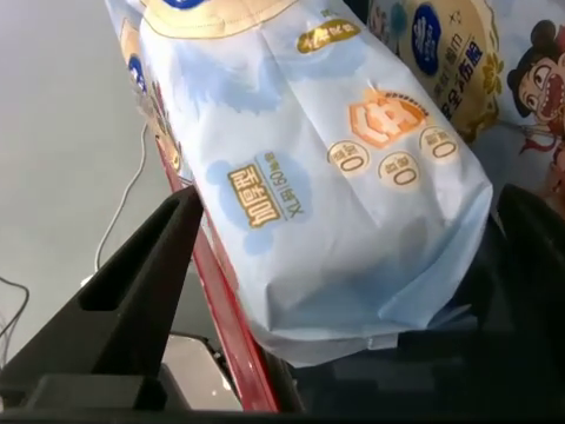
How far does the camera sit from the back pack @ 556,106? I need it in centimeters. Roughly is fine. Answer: 13 centimeters
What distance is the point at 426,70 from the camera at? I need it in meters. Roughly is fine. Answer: 0.19 meters
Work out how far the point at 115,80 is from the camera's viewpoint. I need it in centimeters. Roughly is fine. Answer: 137 centimeters
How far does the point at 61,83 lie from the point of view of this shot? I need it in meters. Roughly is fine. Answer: 1.36 meters
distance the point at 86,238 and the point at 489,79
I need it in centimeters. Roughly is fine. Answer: 129 centimeters
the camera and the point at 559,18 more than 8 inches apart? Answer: no
